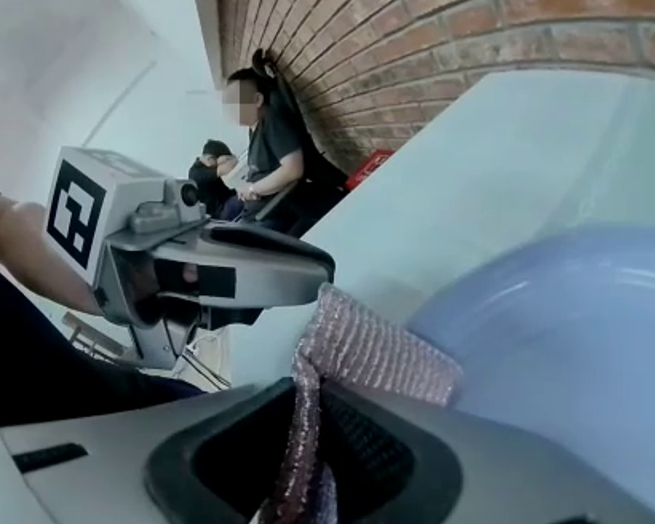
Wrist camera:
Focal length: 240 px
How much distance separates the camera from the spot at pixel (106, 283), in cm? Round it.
11
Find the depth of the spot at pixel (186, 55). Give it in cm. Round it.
144
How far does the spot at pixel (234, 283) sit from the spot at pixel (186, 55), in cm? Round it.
242
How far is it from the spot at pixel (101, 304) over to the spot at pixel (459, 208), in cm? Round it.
28
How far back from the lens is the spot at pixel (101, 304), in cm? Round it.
11
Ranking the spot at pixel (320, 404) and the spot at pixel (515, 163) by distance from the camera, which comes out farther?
spot at pixel (515, 163)
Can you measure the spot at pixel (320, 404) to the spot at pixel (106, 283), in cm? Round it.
13
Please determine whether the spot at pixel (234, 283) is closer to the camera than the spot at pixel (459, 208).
yes
